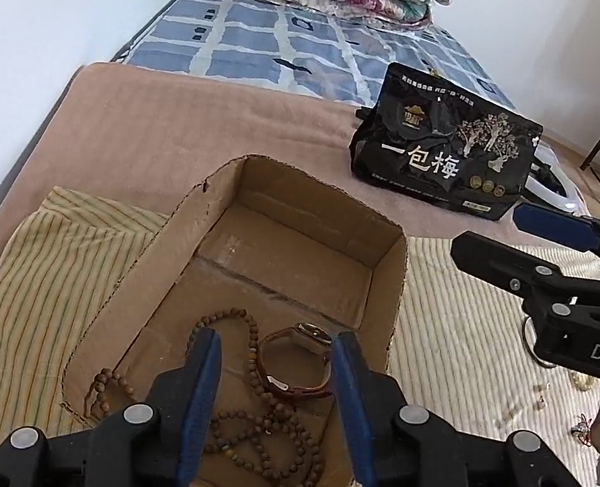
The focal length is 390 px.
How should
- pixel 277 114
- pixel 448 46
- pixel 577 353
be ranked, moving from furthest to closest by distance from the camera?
pixel 448 46
pixel 277 114
pixel 577 353

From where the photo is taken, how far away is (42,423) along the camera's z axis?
0.657ft

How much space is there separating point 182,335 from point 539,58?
6.712 feet

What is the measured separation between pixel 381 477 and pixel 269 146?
43.7cm

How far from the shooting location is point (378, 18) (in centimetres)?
101.2

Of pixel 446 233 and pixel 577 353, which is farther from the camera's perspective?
pixel 446 233

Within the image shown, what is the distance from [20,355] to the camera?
219 millimetres

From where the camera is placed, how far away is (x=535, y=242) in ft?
1.653

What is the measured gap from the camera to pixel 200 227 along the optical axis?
0.315 meters

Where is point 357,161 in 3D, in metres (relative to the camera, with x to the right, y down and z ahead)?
(0.071, -0.099, 0.459)

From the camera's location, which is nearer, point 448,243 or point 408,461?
point 408,461

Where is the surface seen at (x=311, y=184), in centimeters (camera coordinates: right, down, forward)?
(1.0, -5.2, 33.9)

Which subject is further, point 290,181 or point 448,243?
point 448,243

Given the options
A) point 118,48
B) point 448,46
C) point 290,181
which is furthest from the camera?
point 448,46

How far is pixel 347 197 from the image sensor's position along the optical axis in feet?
1.103

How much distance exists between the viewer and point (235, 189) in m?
0.355

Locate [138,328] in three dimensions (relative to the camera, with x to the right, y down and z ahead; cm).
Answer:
(-11.6, 6.2, 25.7)

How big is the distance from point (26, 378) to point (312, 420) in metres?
0.211

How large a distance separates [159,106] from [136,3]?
1.161ft

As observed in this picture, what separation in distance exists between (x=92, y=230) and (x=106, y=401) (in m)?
0.160

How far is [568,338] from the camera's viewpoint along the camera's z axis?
107mm

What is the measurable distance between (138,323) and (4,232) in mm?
170

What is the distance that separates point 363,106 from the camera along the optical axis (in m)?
0.631
